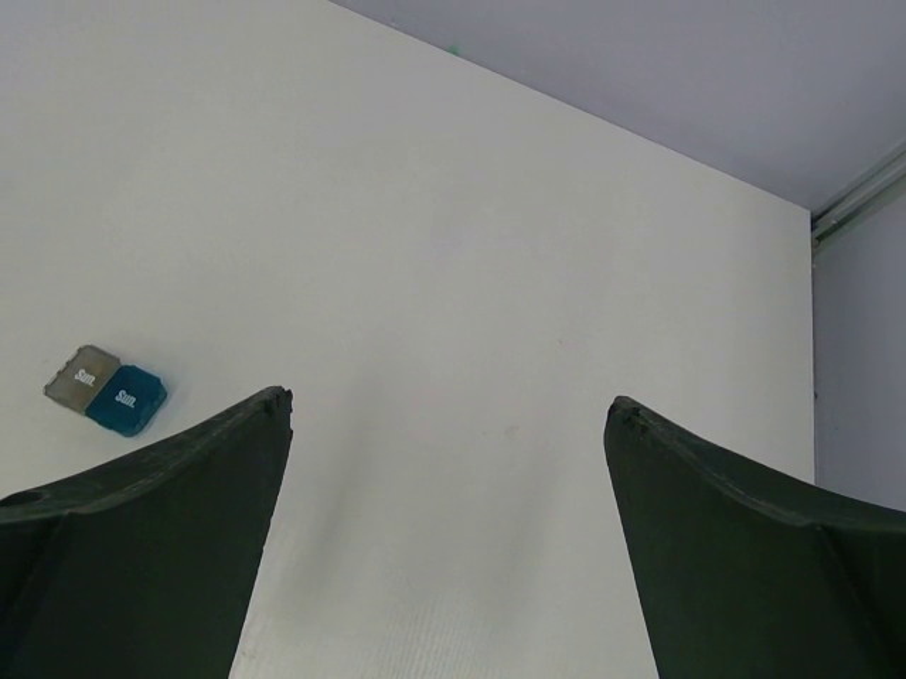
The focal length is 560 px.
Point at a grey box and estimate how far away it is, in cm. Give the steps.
Pixel: (74, 388)
Endpoints: (61, 403), (102, 351)
Size in pixels = √((102 - 61)² + (403 - 351)²) = 66 px
Physical size ≈ 3.8 cm
Depth = focal length × physical size / size in pixels = 560 × 3.8 / 66 = 32.2 cm
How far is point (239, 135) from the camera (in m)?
0.468
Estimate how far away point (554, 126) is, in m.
0.566
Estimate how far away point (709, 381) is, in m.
0.479
